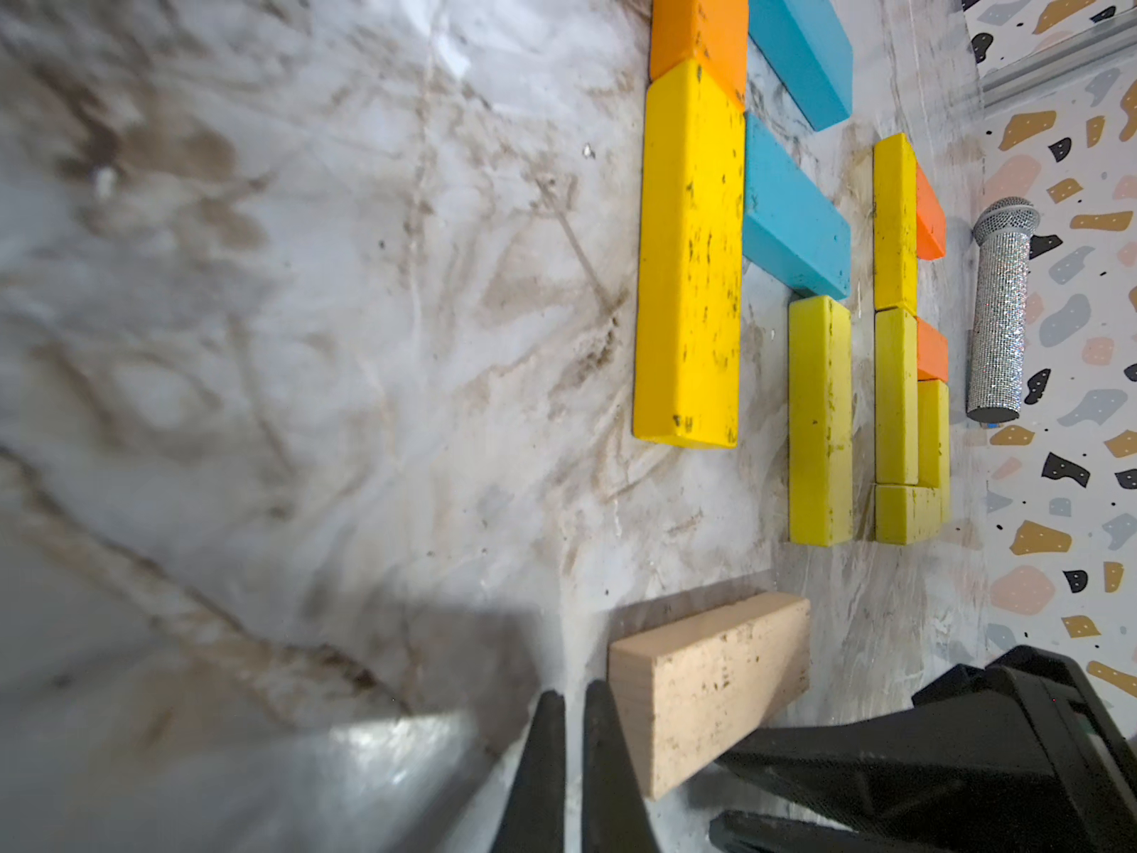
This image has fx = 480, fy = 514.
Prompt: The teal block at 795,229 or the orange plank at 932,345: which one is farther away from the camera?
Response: The orange plank.

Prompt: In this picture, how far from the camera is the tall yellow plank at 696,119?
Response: About 12.0 centimetres.

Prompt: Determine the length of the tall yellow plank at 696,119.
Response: About 9.1 centimetres.

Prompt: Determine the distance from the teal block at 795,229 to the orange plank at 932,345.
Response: About 21.6 centimetres.

